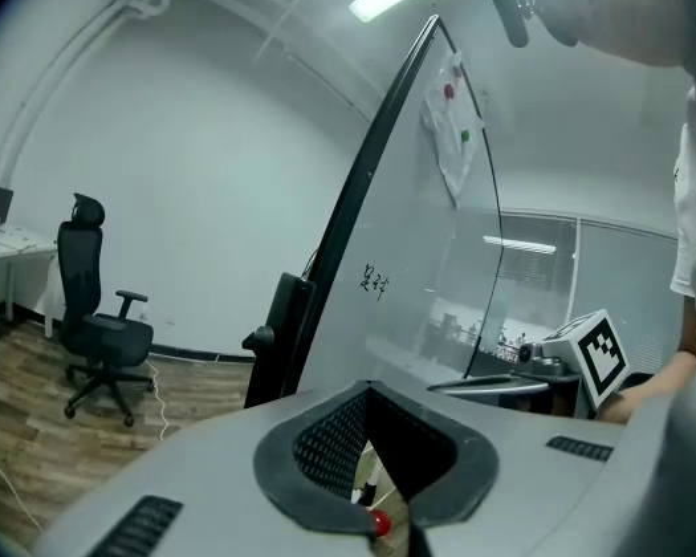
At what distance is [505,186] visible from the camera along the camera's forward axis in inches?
65.47

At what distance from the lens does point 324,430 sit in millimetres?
65

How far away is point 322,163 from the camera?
7.055 ft

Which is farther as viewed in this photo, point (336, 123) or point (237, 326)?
point (336, 123)

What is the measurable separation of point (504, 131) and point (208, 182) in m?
3.258

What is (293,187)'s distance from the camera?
2.006 m

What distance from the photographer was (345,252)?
18.2 cm

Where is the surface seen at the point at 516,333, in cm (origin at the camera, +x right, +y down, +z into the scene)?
(141.9, 46.7, 133.5)

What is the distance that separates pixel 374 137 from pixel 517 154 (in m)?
2.660

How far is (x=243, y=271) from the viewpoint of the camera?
185.3 centimetres

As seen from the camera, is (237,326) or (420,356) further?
(237,326)

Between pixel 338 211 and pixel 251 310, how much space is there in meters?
2.098

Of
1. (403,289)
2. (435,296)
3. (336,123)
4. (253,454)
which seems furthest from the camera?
(336,123)

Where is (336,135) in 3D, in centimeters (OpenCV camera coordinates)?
(-17.3, -175.3, 218.3)

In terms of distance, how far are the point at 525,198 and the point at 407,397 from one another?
2385mm

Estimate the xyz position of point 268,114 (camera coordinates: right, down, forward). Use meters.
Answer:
(-0.830, -1.649, 1.657)

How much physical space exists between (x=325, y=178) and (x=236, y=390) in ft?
7.816

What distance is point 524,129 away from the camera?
1.532m

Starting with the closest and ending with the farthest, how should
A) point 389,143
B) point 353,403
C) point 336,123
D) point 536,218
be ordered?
point 353,403, point 389,143, point 536,218, point 336,123

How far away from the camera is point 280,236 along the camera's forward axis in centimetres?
202.3

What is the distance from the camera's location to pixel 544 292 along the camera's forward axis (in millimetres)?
1236

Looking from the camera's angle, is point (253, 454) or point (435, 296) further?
point (435, 296)

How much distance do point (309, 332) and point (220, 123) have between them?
222.6 cm
